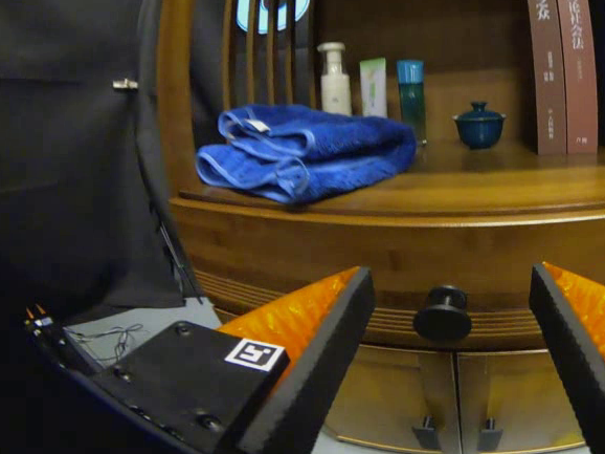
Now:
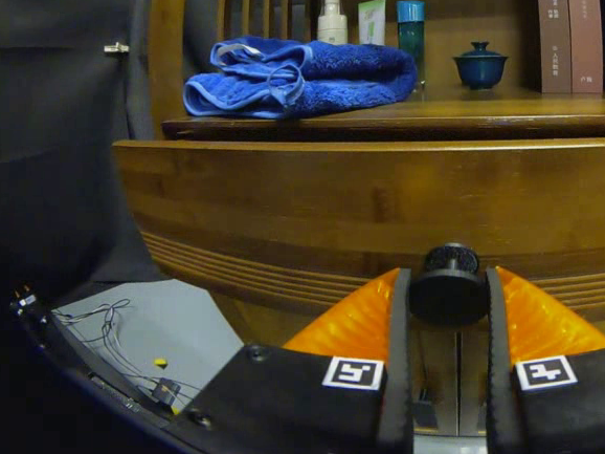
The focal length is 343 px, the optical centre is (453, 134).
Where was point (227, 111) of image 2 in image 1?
[239, 188]
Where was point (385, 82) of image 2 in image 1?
[386, 154]
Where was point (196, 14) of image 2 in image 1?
[202, 54]
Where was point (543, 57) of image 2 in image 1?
[539, 120]
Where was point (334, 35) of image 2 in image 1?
[337, 95]
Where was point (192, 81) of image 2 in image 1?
[202, 151]
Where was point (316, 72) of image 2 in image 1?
[319, 157]
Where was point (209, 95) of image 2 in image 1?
[221, 169]
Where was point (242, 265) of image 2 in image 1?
hidden
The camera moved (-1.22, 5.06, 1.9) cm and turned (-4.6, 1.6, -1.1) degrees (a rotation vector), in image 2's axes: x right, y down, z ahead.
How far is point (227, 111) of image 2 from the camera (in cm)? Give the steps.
Same point in image 1: (239, 188)
Lens distortion: too large to triangulate
Depth by eye ≈ 23.2 cm
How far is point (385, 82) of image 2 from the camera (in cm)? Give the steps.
Same point in image 1: (386, 154)
Lens distortion: too large to triangulate
Depth by eye ≈ 31.8 cm
